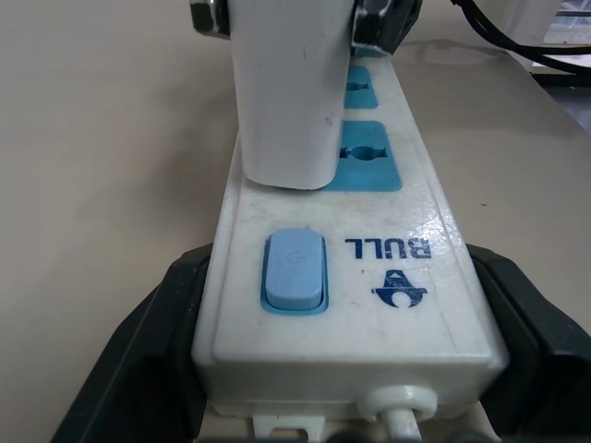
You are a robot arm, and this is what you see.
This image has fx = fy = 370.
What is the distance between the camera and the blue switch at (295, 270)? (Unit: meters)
0.071 meters from the camera.
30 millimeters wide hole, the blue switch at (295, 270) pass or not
Yes
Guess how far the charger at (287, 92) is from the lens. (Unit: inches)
It's 2.7 inches away.
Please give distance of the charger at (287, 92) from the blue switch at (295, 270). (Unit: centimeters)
Roughly 3.4 centimeters.
